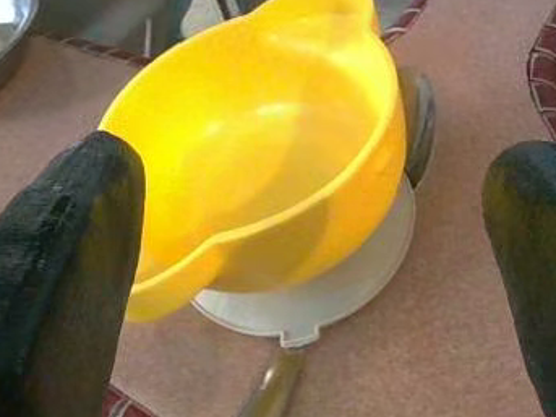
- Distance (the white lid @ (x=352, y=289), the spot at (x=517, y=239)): 138 mm
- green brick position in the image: not in frame
